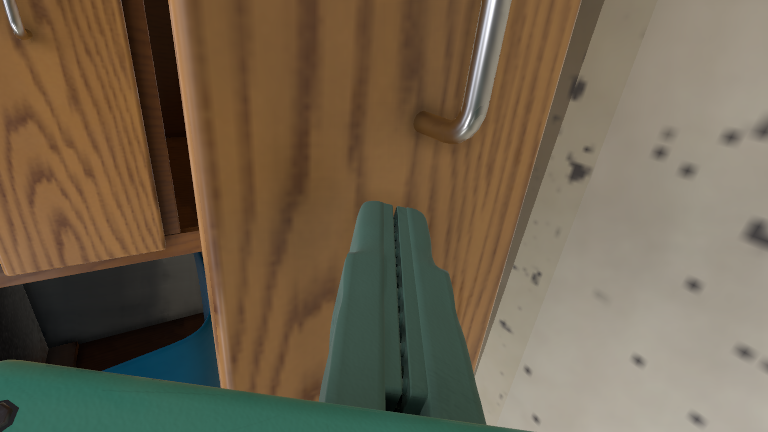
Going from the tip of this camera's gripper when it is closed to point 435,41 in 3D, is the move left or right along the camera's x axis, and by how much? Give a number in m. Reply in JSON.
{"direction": "right", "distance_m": 0.019}

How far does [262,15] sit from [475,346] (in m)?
0.238

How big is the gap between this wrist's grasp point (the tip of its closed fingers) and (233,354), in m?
0.089

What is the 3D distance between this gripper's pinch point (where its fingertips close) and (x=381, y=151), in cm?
2.2

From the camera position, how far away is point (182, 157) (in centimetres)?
85.5

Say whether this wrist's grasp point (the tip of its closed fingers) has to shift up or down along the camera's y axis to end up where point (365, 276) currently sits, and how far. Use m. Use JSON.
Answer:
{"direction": "down", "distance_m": 0.018}

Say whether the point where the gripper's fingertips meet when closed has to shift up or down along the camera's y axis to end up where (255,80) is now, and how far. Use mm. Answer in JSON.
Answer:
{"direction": "up", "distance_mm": 38}

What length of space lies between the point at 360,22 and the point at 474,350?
8.88 inches

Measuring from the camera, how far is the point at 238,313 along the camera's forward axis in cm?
14.6

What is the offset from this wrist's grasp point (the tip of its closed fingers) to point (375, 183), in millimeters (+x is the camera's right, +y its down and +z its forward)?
(-5, -10, 8)

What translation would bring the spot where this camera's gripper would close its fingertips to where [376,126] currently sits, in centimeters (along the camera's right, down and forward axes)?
(-0.4, -3.1, -0.4)

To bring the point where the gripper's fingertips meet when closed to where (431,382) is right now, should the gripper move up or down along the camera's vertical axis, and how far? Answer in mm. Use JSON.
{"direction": "down", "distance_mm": 34}

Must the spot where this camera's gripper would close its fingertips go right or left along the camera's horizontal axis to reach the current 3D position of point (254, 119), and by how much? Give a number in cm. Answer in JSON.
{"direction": "left", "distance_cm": 4.3}

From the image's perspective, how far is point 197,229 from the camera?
0.529 metres

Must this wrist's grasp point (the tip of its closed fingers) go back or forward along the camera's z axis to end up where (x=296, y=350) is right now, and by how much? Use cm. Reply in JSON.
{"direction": "forward", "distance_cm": 2.5}

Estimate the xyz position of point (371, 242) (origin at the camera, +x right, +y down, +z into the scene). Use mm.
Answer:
(-3, 7, 101)

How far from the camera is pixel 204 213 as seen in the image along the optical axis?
12.4cm

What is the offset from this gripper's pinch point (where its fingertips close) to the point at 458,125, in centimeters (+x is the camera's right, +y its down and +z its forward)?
(2.5, -2.8, -1.7)

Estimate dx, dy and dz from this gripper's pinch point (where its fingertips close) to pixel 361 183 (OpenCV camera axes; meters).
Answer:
(-0.010, -0.009, 0.004)

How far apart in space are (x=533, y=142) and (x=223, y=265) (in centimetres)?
16.3
